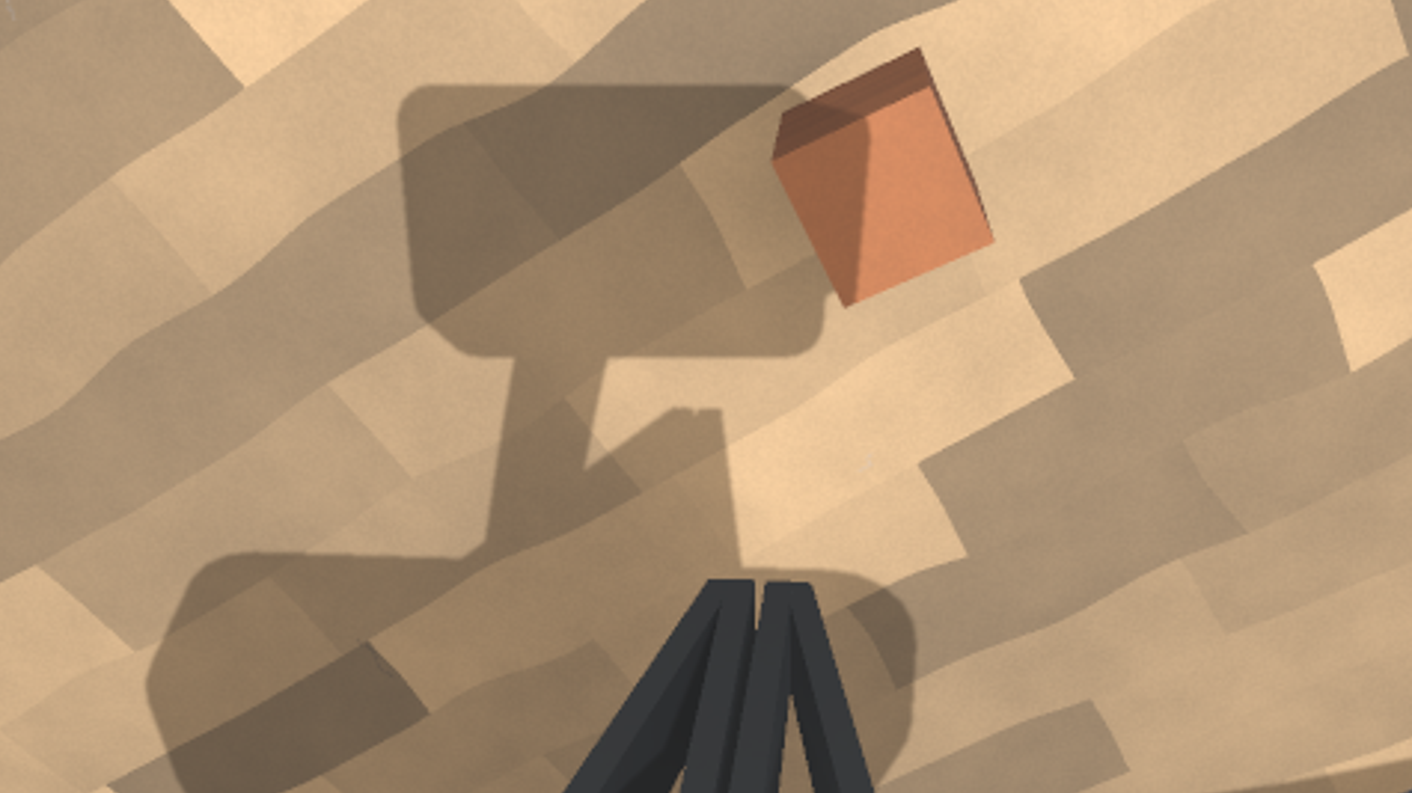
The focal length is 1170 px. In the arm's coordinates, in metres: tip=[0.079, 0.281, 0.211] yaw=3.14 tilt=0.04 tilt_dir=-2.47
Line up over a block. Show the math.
Block: at (881, 179)
Going straight down, the gripper lands at: (807, 215)
Offset right in the picture ≈ 0.012 m
Offset up in the picture ≈ 0.014 m
Picture right, in the arm's axes = (cos(yaw), sin(yaw)) = (cos(3.14), sin(3.14)) = (-1.000, 0.002)
Picture up, in the arm's axes = (-sin(yaw), cos(yaw)) = (-0.002, -1.000)
Move = offset right × picture right + offset up × picture up = 0.012 × (-1.000, 0.002) + 0.014 × (-0.002, -1.000) = (-0.012, -0.014) m
Goal = tip + move = (0.079, 0.281) + (-0.012, -0.014) = (0.067, 0.267) m
Length of the move = √((-0.012)² + (-0.014)²) = 0.018 m
Lined up before the move (within 0.02 m)? 0.018 < 0.02, so yes
